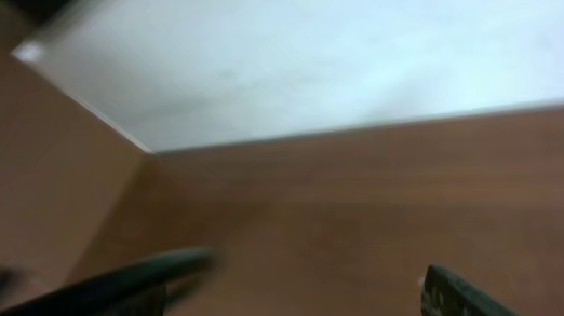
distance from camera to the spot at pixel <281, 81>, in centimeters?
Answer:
58.4cm
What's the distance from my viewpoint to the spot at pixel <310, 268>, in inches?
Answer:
19.2in
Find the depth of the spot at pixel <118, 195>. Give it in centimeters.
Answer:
98.5cm
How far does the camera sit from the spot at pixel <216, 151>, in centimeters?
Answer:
83.3cm
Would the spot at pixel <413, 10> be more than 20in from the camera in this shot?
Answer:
no
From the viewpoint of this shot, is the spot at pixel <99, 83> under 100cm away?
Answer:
yes
